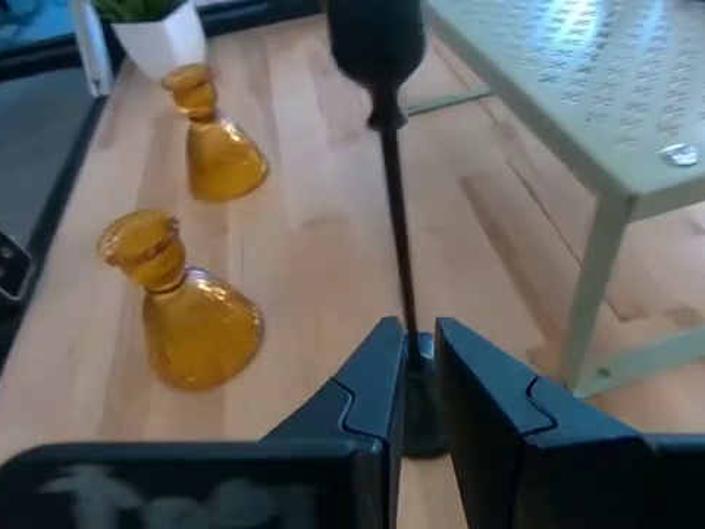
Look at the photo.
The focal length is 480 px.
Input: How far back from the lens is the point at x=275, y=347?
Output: 29.0 centimetres
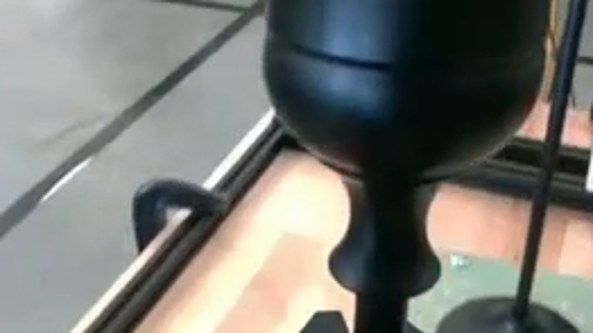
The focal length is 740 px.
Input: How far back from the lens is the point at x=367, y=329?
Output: 8.6 centimetres
